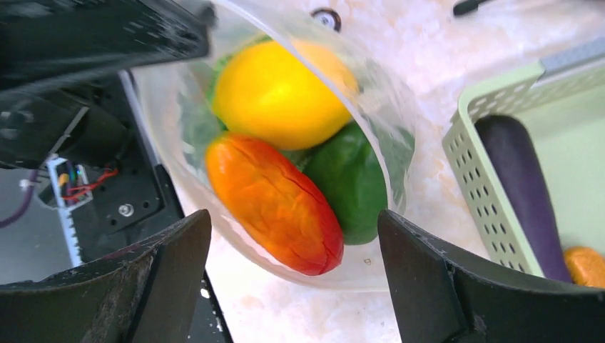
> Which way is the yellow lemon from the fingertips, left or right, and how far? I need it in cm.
left by 1.0 cm
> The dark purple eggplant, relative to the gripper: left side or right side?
right
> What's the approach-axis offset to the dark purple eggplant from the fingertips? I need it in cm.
10.2 cm
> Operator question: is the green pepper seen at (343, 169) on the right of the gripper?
yes
